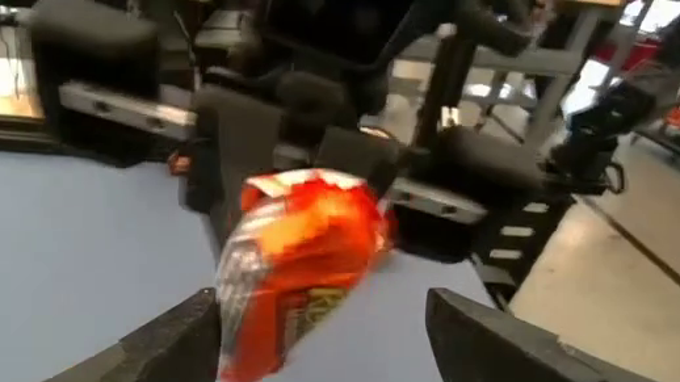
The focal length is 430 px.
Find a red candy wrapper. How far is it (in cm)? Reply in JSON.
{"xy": [307, 242], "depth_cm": 8.6}
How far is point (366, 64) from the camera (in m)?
0.155
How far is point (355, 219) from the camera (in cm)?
8.6
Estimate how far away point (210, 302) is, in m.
0.096
